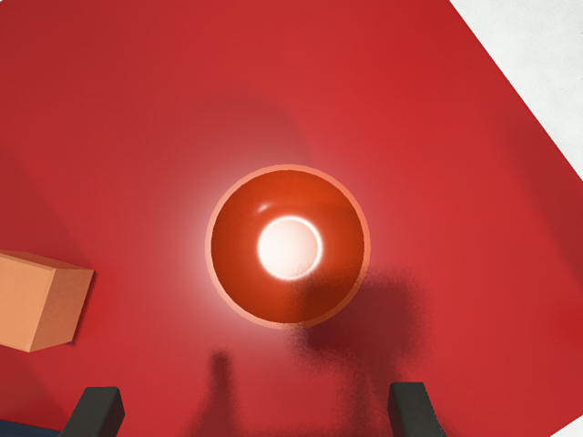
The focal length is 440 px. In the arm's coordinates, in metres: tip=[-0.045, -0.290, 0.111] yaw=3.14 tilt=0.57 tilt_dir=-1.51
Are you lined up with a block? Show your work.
Block: at (39, 299)
Spot straight below the gripper: (280, 340)
Error right in the picture: about -0.110 m
Error up in the picture: about 0.025 m
Picture right, in the arm's axes = (cos(yaw), sin(yaw)) = (cos(3.14), sin(3.14)) = (-1.000, 0.002)
Picture up, in the arm's axes = (-sin(yaw), cos(yaw)) = (-0.002, -1.000)
Move = error right * picture right + error up * picture up = -0.110 * (-1.000, 0.002) + 0.025 * (-0.002, -1.000) = (0.110, -0.025) m
New position = tip + move = (-0.045, -0.290) + (0.110, -0.025) = (0.065, -0.315) m
Length of the move = sqrt(0.110^2 + (-0.025)^2) = 0.113 m
Lined up (within 0.02 m)? 0.113 >= 0.02, so no
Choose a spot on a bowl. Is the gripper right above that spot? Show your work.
Bowl: at (287, 247)
Spot straight below the gripper: (280, 340)
Error right in the picture: about 0.005 m
Error up in the picture: about 0.050 m
Picture right, in the arm's axes = (cos(yaw), sin(yaw)) = (cos(3.14), sin(3.14)) = (-1.000, 0.002)
Picture up, in the arm's axes = (-sin(yaw), cos(yaw)) = (-0.002, -1.000)
Move = error right * picture right + error up * picture up = 0.005 * (-1.000, 0.002) + 0.050 * (-0.002, -1.000) = (-0.005, -0.050) m
New position = tip + move = (-0.045, -0.290) + (-0.005, -0.050) = (-0.050, -0.340) m
Length of the move = sqrt((-0.005)^2 + (-0.050)^2) = 0.050 m
Lined up (within 0.02 m)? 0.050 >= 0.02, so no
